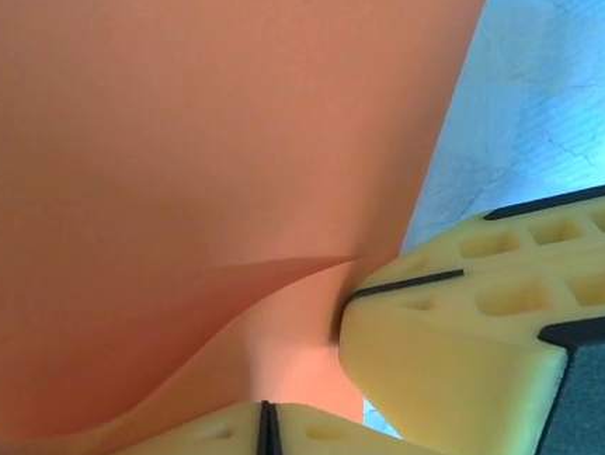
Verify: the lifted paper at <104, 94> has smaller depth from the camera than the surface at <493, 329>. yes
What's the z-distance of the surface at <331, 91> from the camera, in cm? 7.9 centimetres
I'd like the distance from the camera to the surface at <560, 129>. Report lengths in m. 0.176 metres
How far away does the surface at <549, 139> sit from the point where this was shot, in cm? 17.0 centimetres
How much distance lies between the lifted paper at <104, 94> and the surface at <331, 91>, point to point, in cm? 3.6 centimetres
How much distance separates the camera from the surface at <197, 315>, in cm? 7.5 centimetres
